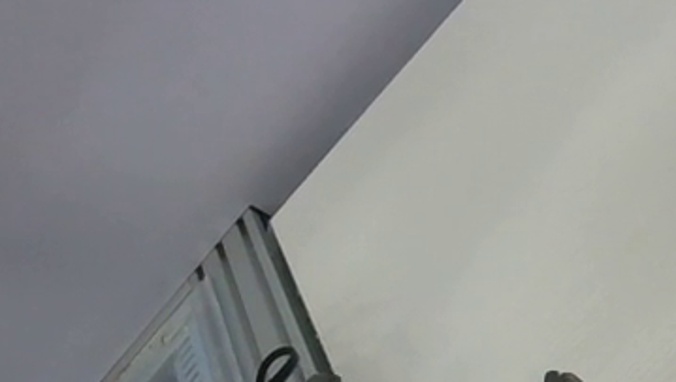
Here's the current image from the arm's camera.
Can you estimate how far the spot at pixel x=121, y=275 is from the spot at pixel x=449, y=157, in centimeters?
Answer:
32.4 centimeters
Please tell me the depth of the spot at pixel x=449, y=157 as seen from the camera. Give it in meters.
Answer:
0.559 meters
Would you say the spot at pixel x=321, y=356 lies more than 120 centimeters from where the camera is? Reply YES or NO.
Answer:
NO
